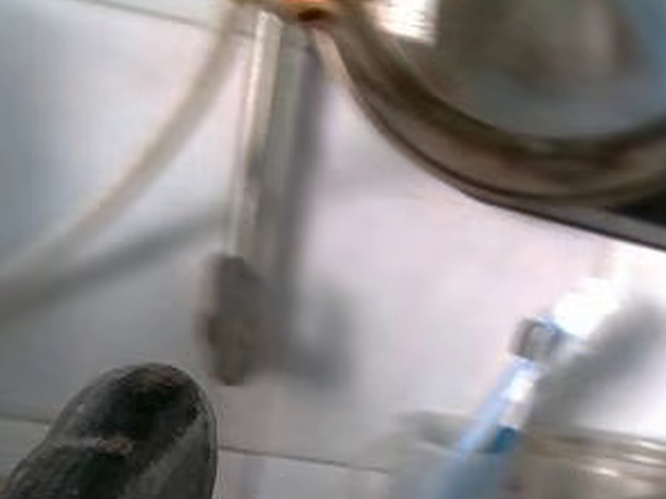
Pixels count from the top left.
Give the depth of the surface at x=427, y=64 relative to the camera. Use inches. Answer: about 18.2 inches
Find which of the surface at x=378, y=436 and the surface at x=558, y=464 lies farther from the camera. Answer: the surface at x=378, y=436
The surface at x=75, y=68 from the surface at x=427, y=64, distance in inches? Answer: about 7.5 inches
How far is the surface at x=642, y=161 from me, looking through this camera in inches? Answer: about 18.9 inches
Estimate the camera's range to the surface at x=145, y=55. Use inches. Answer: about 20.0 inches
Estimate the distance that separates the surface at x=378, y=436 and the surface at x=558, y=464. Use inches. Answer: about 4.9 inches
